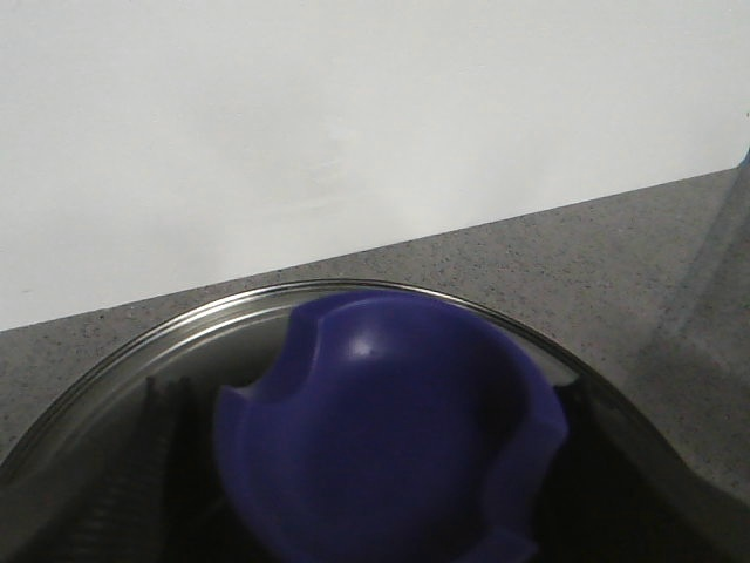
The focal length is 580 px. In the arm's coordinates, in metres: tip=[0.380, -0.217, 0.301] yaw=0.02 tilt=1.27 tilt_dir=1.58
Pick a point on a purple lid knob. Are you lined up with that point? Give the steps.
Purple lid knob: at (400, 434)
Going straight down, the gripper lands at: (373, 422)
Error right in the image ~ 0.005 m
Error up in the image ~ -0.005 m
Image right, in the arm's axes = (cos(yaw), sin(yaw)) = (cos(0.02), sin(0.02)) = (1.000, 0.020)
Image up, in the arm's axes = (-sin(yaw), cos(yaw)) = (-0.020, 1.000)
Move = error right * image right + error up * image up = 0.005 * (1.000, 0.020) + (-0.005) * (-0.020, 1.000) = (0.005, -0.005) m
Target = tip + move = (0.380, -0.217) + (0.005, -0.005) = (0.385, -0.222) m
Length of the move = sqrt(0.005**2 + (-0.005)**2) = 0.007 m
Lined up (within 0.02 m)? 0.007 < 0.02, so yes
